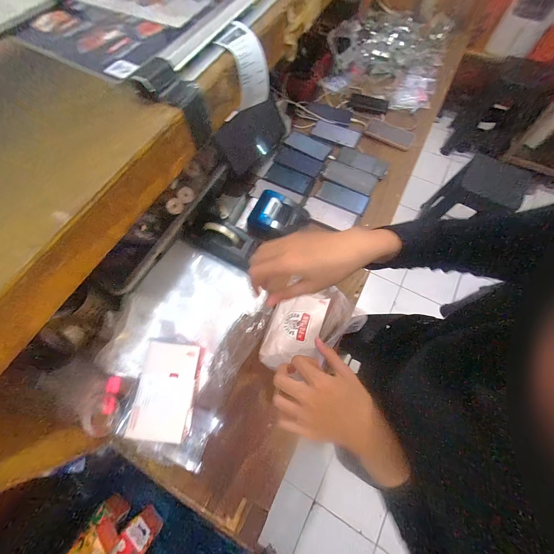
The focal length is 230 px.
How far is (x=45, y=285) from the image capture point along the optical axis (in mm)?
270

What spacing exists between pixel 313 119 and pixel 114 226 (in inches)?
34.92

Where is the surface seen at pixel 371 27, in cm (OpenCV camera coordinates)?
(49.1, -129.4, 121.4)

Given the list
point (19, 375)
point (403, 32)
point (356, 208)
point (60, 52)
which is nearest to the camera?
point (60, 52)

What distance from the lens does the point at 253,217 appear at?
62.9cm

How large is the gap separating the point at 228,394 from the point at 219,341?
0.12 metres

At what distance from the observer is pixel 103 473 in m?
1.05

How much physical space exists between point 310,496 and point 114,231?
157.7cm

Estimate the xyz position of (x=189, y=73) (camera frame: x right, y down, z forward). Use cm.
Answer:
(-12.6, -29.3, 33.7)

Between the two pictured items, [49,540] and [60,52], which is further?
[49,540]

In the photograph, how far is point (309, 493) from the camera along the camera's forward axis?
4.066 feet

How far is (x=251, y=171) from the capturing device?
32.56 inches

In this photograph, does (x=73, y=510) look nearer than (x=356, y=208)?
No

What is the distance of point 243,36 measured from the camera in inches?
14.31

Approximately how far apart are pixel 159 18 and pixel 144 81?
0.747ft

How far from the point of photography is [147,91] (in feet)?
1.01

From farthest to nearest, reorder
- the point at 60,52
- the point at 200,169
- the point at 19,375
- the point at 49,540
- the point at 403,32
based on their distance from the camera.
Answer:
the point at 403,32
the point at 49,540
the point at 200,169
the point at 19,375
the point at 60,52

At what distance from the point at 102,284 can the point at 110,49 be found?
0.44 metres

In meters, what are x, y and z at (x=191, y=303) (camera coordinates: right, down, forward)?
(-0.221, 0.069, 0.608)

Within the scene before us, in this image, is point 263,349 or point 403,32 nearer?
point 263,349

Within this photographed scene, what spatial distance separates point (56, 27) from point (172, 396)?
698mm

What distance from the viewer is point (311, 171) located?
31.83 inches

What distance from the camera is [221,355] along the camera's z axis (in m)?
0.58
